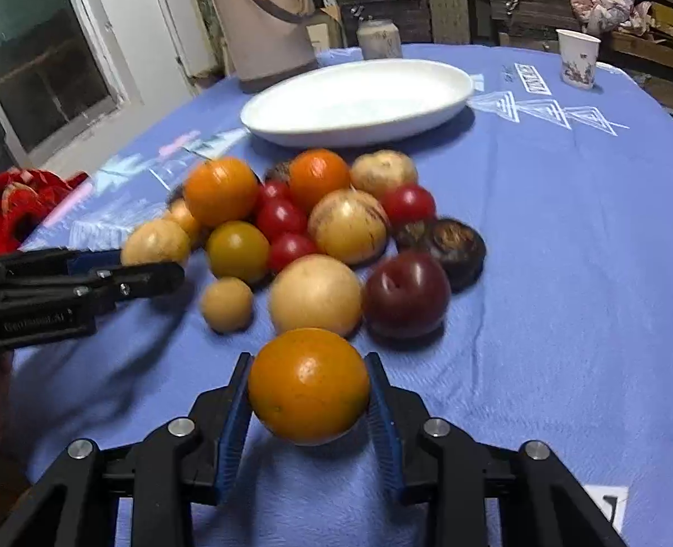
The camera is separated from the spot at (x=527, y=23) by 0.909 m.
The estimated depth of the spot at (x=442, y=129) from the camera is 0.301 m.
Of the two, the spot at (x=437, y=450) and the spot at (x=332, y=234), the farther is the spot at (x=332, y=234).
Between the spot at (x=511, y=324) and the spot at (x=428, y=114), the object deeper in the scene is the spot at (x=428, y=114).
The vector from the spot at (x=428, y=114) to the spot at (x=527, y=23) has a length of 1.274 m.
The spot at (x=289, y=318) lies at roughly 0.151 m from the camera.
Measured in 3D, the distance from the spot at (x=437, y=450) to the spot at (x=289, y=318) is 0.096 m.
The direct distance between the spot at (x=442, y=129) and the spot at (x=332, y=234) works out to 0.199 m.
